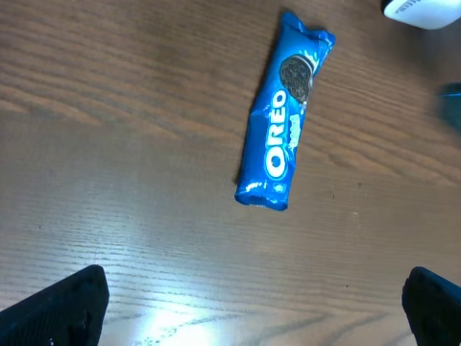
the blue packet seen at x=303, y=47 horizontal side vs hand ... right
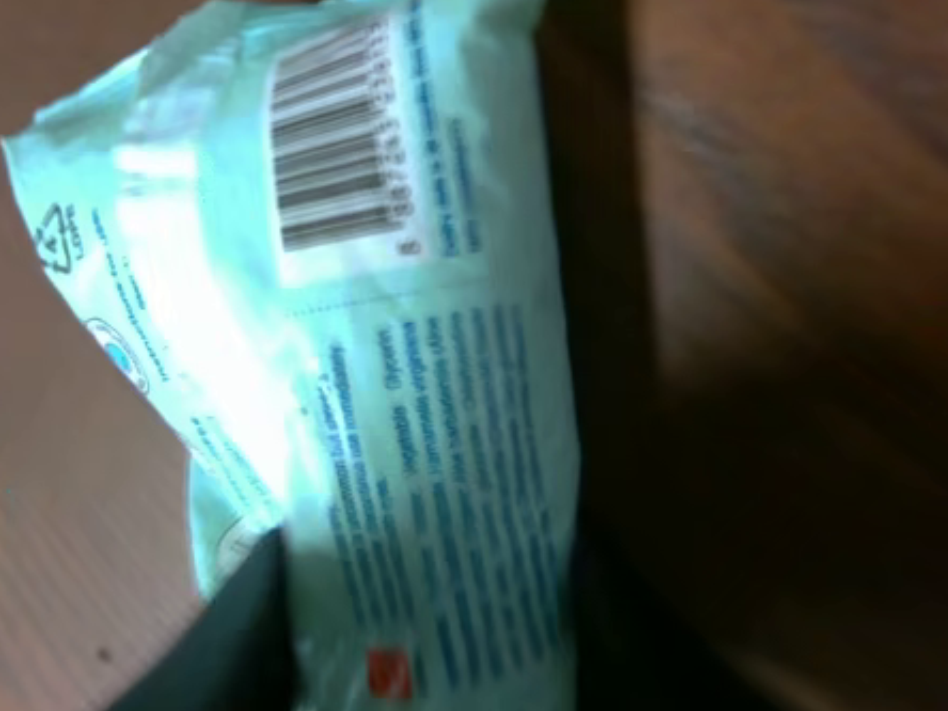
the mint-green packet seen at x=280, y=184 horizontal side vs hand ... left
